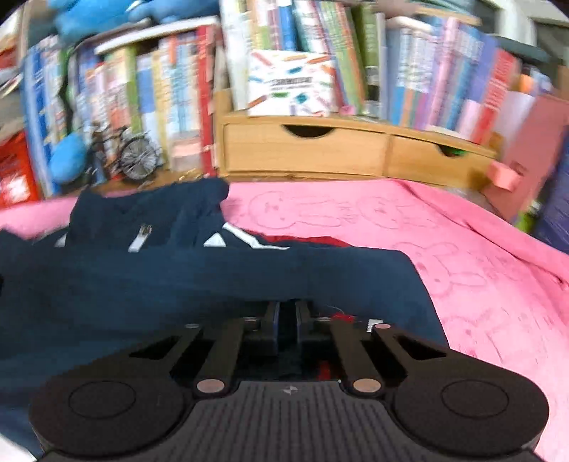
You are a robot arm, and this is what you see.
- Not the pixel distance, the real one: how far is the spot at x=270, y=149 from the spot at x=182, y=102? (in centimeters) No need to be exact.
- Approximately 16 cm
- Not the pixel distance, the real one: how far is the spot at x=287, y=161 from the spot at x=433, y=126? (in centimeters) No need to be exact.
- Approximately 25 cm
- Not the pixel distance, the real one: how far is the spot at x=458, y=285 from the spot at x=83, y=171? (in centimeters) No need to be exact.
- Approximately 52 cm
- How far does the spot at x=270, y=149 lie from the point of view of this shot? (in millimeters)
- Approximately 347 mm
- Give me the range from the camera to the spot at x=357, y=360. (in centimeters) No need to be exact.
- Approximately 7 cm
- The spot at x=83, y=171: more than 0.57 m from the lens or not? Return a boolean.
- False
